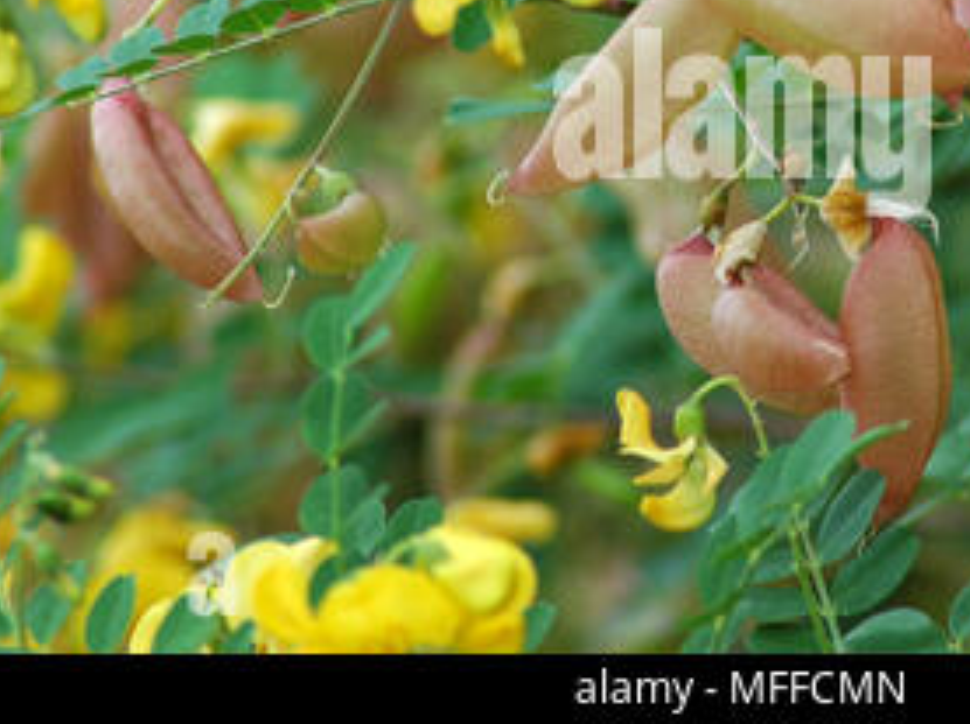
The pink seed pod near column 898, row 355 — real length?
Answer: About 4.8 centimeters.
